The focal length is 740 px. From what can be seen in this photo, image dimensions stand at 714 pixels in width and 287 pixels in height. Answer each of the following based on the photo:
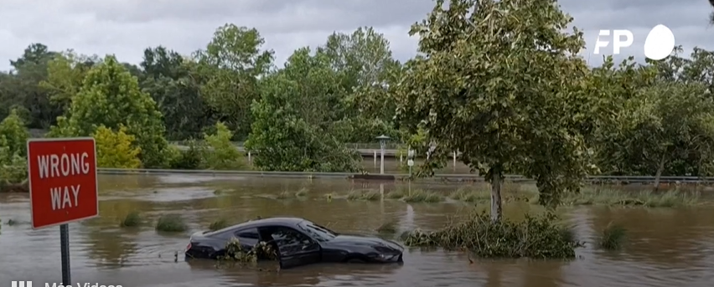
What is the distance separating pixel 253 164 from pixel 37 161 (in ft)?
112

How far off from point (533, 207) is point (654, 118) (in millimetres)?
8409

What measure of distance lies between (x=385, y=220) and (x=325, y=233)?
20.8ft

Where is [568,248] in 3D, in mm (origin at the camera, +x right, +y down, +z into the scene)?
(4117, 2054, 14445)

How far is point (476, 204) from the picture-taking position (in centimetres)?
2303

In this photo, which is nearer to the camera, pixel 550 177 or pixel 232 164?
pixel 550 177

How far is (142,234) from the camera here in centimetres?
1723

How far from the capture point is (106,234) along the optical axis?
17.2 metres

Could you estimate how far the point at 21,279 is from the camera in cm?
1113

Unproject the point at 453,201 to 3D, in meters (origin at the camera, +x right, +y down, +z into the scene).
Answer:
(3.22, 1.93, 24.72)

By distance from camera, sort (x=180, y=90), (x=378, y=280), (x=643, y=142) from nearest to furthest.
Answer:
(x=378, y=280) → (x=643, y=142) → (x=180, y=90)

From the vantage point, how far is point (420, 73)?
561 inches

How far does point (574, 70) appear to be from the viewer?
14094 millimetres

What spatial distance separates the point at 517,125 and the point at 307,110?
23.2 m

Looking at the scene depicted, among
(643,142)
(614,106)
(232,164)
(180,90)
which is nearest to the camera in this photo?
(614,106)

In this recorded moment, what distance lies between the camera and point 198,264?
43.6 feet

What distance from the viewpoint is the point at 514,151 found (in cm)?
1409

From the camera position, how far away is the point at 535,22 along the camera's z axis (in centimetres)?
1404

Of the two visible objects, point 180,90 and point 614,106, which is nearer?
point 614,106

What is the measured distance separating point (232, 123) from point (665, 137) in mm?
25850

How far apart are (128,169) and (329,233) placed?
24.0 m

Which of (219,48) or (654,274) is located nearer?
(654,274)

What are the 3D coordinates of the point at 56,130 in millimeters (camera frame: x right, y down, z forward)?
(-12456, -521, 30781)
